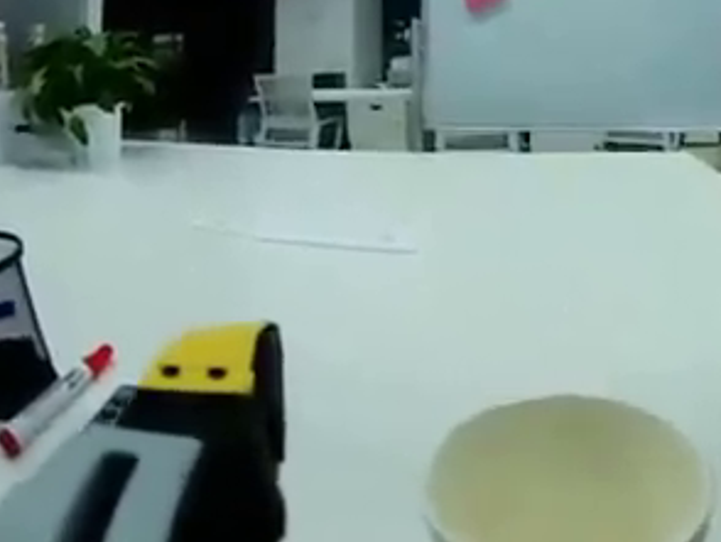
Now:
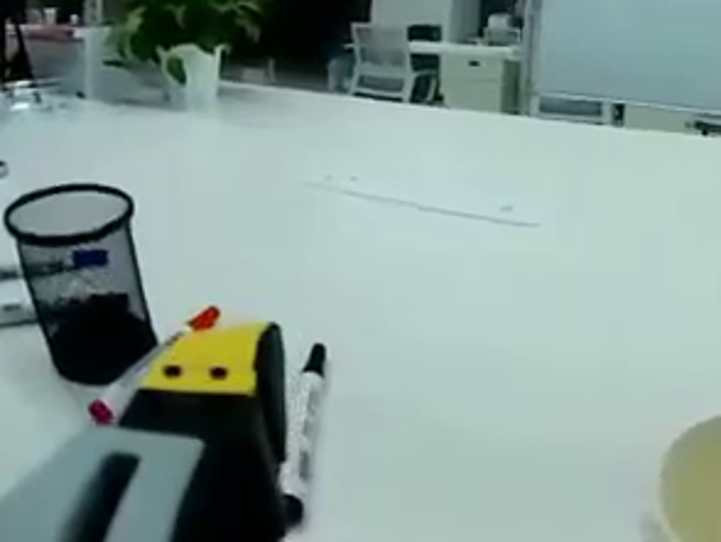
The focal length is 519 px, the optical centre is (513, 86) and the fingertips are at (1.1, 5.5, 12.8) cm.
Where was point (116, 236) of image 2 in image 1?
[8, 276]
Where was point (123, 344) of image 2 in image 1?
[28, 382]
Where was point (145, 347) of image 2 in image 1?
[46, 382]
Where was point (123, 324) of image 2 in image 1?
[29, 367]
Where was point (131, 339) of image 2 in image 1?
[34, 377]
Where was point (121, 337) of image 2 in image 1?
[26, 377]
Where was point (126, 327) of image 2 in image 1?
[31, 368]
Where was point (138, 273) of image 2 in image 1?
[35, 317]
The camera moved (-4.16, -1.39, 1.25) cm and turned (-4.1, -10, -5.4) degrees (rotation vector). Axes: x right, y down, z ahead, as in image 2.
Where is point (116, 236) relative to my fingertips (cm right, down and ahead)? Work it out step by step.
Match in image 1: (8, 276)
Lens distortion: too large to triangulate
Depth by eye: about 20.7 cm
Right of the camera: about -21.1 cm
Down from the camera: about 8.0 cm
From the fingertips = (right, down, depth) - fingertips = (-21.1, 8.0, 20.7) - (1.1, 5.5, 12.8) = (-22.2, 2.5, 7.9) cm
Between the fingers? no
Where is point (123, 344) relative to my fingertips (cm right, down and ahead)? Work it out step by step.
Match in image 1: (28, 382)
Lens distortion: too large to triangulate
Depth by eye: about 20.4 cm
Right of the camera: about -22.1 cm
Down from the camera: about 14.7 cm
From the fingertips = (right, down, depth) - fingertips = (-22.1, 14.7, 20.4) - (1.1, 5.5, 12.8) = (-23.2, 9.2, 7.6) cm
Between the fingers? no
